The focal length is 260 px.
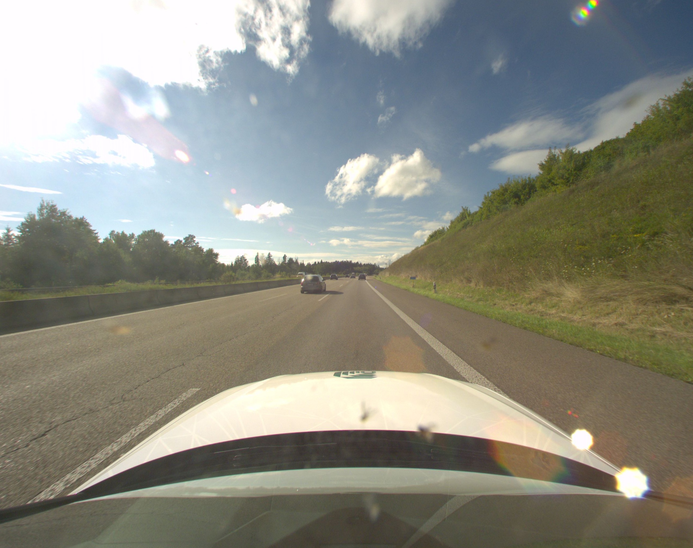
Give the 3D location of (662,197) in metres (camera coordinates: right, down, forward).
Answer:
(14.28, -3.41, 11.90)

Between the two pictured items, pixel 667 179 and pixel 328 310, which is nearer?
pixel 328 310

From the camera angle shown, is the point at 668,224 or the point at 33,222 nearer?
the point at 668,224

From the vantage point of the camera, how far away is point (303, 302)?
14.5m

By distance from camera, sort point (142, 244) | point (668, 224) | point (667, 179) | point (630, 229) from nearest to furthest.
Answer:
point (668, 224)
point (630, 229)
point (667, 179)
point (142, 244)

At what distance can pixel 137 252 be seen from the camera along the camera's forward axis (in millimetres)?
75433

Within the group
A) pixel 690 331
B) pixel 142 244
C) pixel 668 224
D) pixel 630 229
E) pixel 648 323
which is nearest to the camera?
pixel 690 331

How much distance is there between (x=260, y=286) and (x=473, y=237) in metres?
26.9

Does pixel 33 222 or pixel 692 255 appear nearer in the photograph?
pixel 692 255

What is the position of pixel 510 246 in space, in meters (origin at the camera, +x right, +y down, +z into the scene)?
(12.21, -1.93, 19.87)

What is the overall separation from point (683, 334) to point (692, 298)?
56.9 inches

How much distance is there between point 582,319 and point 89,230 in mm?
85763

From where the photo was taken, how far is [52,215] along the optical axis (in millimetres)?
50797

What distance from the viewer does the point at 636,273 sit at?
8211mm

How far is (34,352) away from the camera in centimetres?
539

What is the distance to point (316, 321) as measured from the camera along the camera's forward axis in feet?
27.9

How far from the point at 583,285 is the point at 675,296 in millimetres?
2508

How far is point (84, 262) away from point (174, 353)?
7181cm

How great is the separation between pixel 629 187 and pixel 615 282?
1212 centimetres

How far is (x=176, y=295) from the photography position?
15.4 m

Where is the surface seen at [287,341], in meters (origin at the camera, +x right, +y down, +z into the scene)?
(-1.48, 1.57, 6.00)

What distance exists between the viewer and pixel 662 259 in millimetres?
7602

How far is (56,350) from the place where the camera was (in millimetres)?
5535
